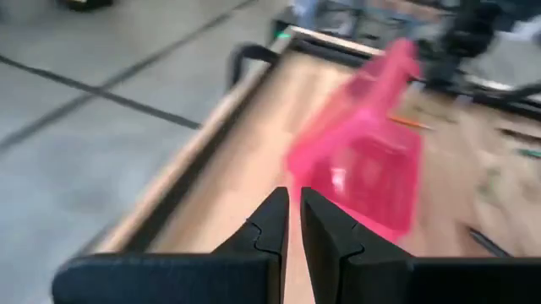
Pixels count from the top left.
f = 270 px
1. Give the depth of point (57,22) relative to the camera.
Approximately 99.6 inches
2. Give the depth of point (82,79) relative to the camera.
Approximately 75.6 inches
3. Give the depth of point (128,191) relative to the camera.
Approximately 50.9 inches
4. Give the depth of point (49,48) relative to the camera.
Approximately 85.1 inches
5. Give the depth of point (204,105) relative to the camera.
Approximately 75.6 inches
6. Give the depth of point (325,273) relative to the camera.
Approximately 3.1 inches
